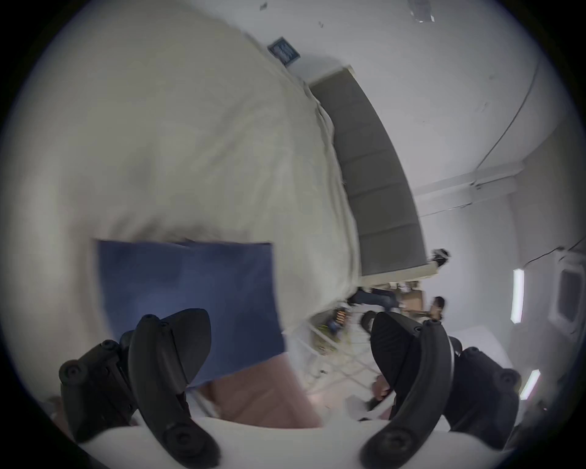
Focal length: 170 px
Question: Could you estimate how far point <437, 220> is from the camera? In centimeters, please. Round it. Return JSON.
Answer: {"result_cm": 359}

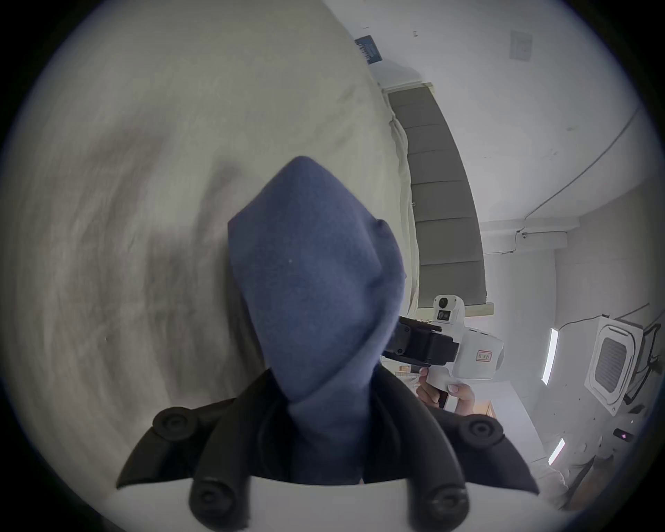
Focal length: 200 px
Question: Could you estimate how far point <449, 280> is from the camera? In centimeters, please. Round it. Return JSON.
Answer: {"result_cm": 62}

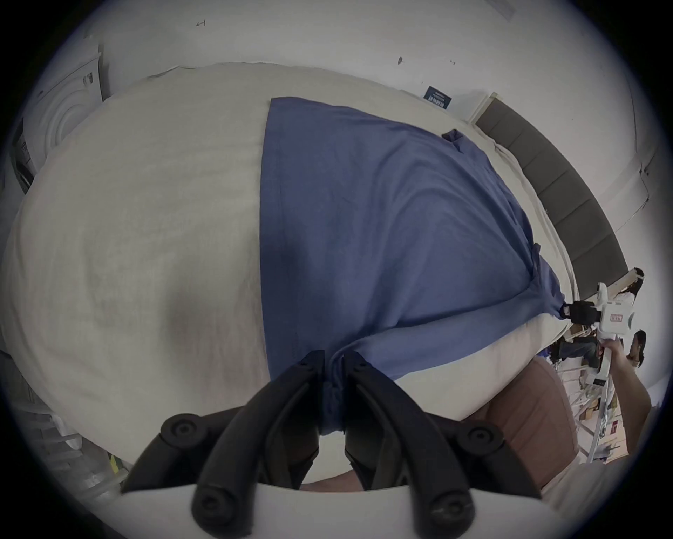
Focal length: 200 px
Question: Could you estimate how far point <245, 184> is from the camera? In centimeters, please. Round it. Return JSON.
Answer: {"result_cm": 17}

